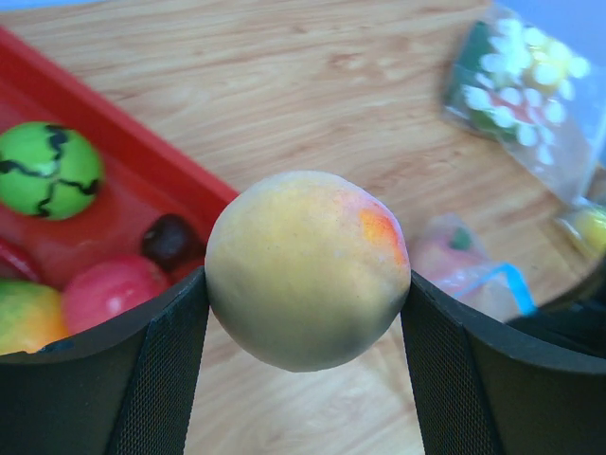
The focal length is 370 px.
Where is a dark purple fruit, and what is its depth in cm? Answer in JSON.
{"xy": [170, 239], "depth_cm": 32.9}
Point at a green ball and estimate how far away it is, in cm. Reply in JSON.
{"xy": [46, 171], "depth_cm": 28.3}
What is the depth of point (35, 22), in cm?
41.1
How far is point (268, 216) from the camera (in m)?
0.117
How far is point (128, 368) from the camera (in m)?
0.077
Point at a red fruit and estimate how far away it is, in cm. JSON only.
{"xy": [115, 289], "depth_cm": 27.6}
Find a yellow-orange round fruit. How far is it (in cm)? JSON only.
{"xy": [309, 271], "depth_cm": 11.1}
